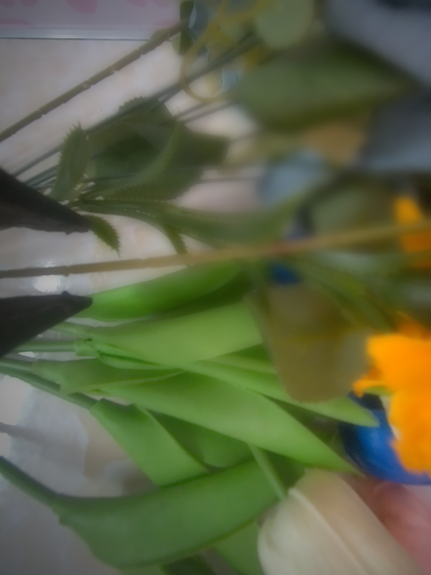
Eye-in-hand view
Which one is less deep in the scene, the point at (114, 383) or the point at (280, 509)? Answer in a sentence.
Looking at the point at (114, 383) and the point at (280, 509), the camera sits closer to the point at (280, 509).
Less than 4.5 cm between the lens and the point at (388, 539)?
No.
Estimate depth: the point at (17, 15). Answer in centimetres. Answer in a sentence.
Looking through the camera, the point at (17, 15) is about 23.2 cm away.
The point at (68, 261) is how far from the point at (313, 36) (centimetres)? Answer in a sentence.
The point at (313, 36) and the point at (68, 261) sit about 14.7 cm from each other.
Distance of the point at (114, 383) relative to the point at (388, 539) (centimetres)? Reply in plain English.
Straight-line distance, the point at (388, 539) to the point at (114, 383): 9.3 cm.
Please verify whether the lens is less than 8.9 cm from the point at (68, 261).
No.
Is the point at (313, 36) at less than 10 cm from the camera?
Yes.
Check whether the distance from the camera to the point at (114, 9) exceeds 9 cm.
Yes.
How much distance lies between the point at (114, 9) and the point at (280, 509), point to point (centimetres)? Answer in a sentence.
A straight line from the point at (114, 9) to the point at (280, 509) would be 39.4 cm long.
